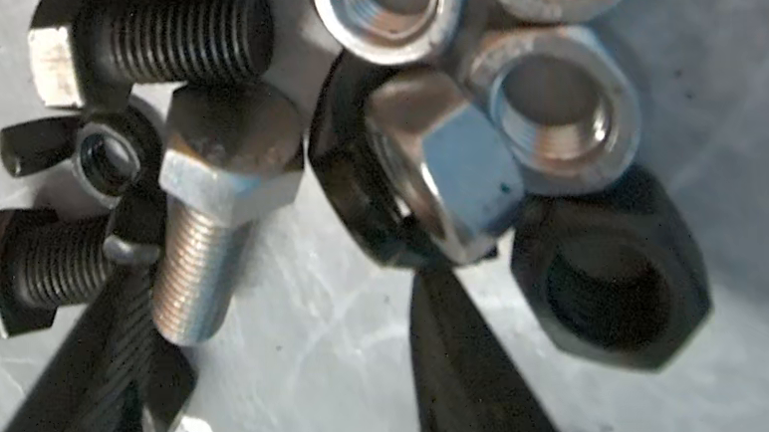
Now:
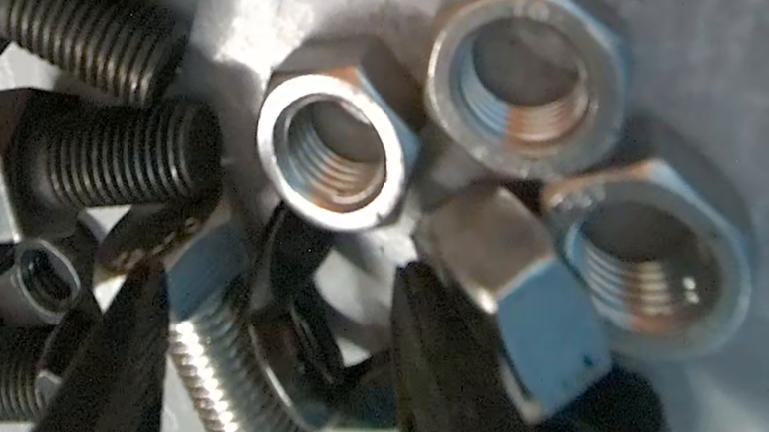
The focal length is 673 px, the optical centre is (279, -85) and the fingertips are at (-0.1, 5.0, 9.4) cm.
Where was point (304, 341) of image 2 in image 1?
[367, 177]
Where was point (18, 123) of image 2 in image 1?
[83, 1]
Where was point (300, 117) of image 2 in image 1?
out of view
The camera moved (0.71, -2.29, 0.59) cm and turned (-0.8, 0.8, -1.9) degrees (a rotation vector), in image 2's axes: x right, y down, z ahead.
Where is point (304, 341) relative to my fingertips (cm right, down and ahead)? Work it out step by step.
Match in image 1: (367, 177)
Lens distortion: small
Corrected for the turn = (367, 177) rotated by (0.8, -0.8, 1.9) degrees = (349, 168)
Parallax in y = 168 - 341 = -173 px
Pixels from centre = 168 - (-85) = 253 px
Depth = (focal length × move down - pixels from centre × move ahead) / parallax = (673 × (-2.29) - 253 × 0.59) / (-173) = (-1541.17 - 149.27) / (-173) = -1690.44 / (-173) = 9.8 cm
Right of the camera ≈ 0.4 cm
Down from the camera ≈ 5.8 cm
From the fingertips = (right, down, depth) - fingertips = (0.4, 5.8, 9.8) - (-0.1, 5.0, 9.4) = (0.5, 0.8, 0.4) cm
Is that point where the fingertips would close? yes
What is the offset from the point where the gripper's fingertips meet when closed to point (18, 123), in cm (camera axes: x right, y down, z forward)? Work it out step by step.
Match in image 1: (83, 1)
Lens distortion: small
Corrected for the turn = (83, 1) rotated by (0.8, -0.8, 1.9) degrees = (70, -15)
Parallax in y = -15 - 123 = -138 px
Pixels from centre = -15 - (-85) = 70 px
Depth = (focal length × move down - pixels from centre × move ahead) / parallax = (673 × (-2.29) - 70 × 0.59) / (-138) = (-1541.17 - 41.3) / (-138) = -1582.47 / (-138) = 11.5 cm
Right of the camera ≈ -4.4 cm
Down from the camera ≈ 3.3 cm
From the fingertips = (right, down, depth) - fingertips = (-4.4, 3.3, 11.5) - (-0.1, 5.0, 9.4) = (-4.3, -1.7, 2.1) cm
Is that point where the fingertips would close? no
